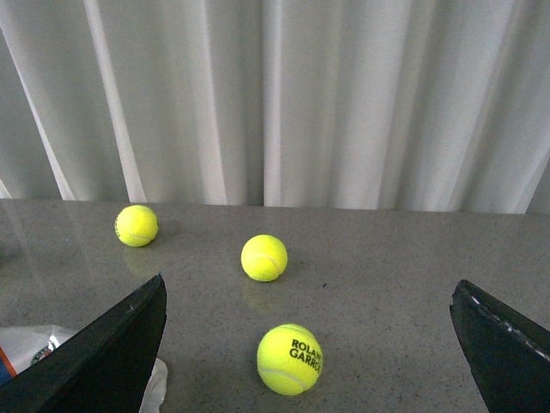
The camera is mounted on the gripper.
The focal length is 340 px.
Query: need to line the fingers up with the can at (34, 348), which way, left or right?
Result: left
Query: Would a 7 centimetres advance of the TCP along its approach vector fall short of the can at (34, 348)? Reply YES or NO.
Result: YES.
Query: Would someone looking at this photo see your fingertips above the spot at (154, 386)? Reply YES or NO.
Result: YES.
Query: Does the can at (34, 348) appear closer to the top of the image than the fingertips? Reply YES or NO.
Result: NO.
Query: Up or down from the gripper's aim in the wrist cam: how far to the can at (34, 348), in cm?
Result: down: 19.8
